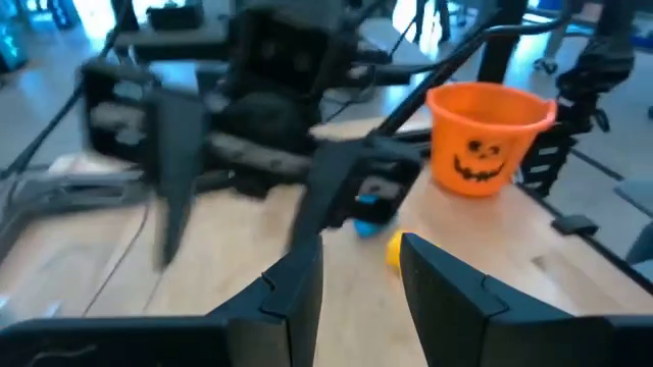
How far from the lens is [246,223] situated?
18.08 inches

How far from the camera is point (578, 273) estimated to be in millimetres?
389

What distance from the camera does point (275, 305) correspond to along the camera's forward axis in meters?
0.062

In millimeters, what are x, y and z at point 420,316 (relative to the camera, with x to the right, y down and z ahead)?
(24, 34, 87)

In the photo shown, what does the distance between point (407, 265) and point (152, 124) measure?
0.448ft

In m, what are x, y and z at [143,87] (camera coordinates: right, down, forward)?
(-0.093, -0.050, 0.165)

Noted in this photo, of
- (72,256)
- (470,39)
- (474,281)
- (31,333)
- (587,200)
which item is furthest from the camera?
(587,200)

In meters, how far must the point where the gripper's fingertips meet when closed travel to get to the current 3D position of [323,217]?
0.047

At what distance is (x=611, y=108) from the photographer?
2.752 meters

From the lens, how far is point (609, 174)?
201.1 centimetres

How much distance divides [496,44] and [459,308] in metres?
0.559

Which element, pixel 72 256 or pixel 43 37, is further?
pixel 43 37

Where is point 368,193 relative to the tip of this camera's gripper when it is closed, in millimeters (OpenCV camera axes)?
(15, -15, 98)

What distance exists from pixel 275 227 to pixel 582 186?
84.45 inches

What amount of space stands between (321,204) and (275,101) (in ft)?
0.228

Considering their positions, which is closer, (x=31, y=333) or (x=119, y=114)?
(x=31, y=333)

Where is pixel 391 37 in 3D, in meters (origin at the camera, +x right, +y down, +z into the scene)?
(0.184, -0.444, 0.976)

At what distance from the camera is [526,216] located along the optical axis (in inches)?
18.58

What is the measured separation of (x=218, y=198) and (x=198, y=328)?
0.495 metres

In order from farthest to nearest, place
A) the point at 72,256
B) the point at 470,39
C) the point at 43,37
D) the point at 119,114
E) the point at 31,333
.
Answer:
the point at 43,37 > the point at 470,39 > the point at 72,256 > the point at 119,114 > the point at 31,333

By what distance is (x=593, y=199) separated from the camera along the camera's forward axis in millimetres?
1823

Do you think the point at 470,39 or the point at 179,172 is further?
the point at 470,39

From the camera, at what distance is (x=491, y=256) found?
411 mm

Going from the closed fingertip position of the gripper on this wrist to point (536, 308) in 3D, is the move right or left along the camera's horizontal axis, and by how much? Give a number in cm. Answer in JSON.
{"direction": "right", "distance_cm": 2.8}

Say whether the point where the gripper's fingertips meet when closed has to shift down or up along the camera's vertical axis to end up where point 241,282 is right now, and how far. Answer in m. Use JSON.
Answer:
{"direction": "down", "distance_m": 0.092}

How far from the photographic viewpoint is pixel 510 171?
18.61 inches

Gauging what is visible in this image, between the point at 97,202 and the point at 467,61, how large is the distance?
60.9 centimetres
